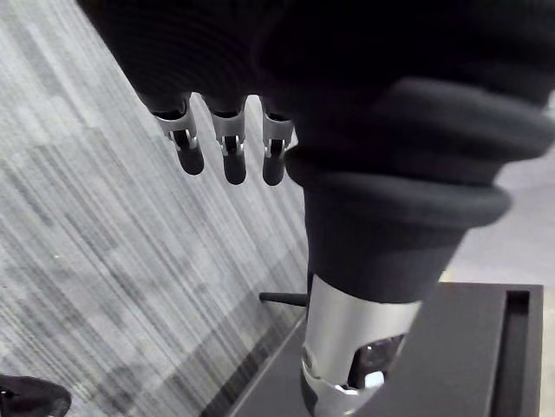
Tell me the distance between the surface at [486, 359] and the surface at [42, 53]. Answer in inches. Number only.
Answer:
37.3
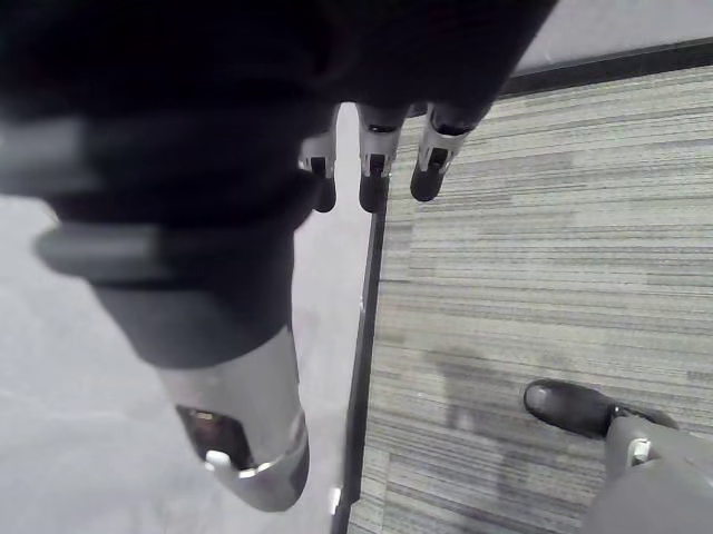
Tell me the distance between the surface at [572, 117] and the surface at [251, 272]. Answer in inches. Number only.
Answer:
31.1
